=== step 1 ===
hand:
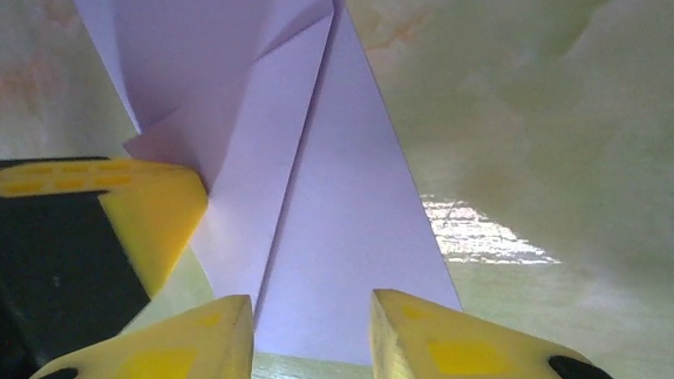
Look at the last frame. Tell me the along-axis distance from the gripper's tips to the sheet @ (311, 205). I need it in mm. 45 mm.
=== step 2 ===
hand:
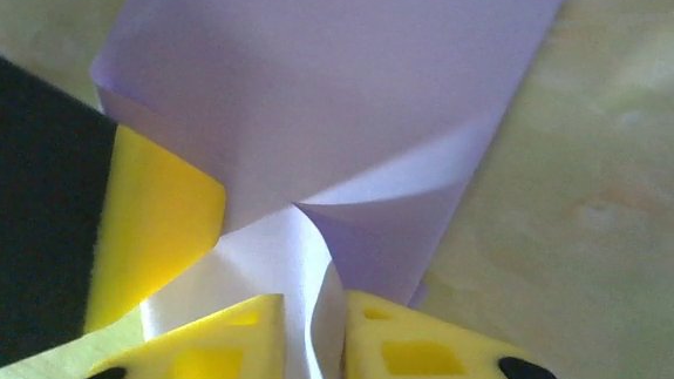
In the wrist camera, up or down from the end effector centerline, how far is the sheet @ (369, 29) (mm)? 50 mm up.
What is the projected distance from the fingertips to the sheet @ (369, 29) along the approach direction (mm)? 36 mm.
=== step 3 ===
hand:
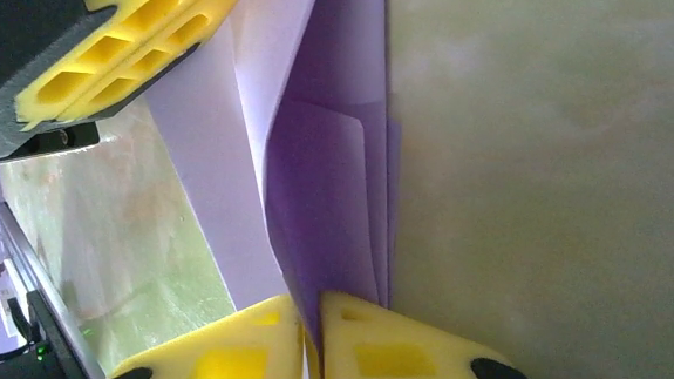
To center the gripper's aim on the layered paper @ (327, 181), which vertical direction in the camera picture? Up.
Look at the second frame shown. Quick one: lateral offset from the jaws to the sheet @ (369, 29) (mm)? 14 mm to the right.
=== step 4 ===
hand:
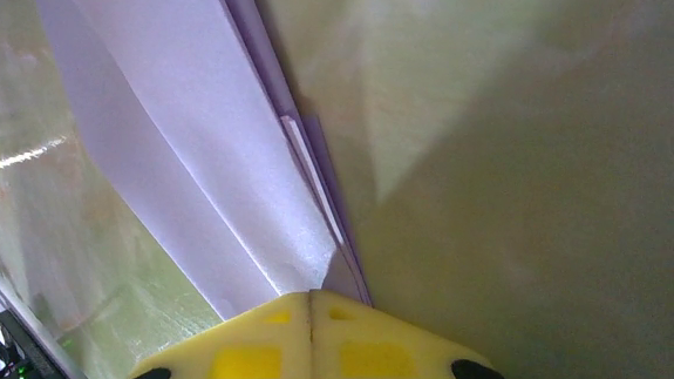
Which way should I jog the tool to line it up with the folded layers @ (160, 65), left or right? Left.
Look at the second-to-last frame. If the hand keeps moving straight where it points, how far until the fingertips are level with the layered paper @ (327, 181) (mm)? 8 mm.
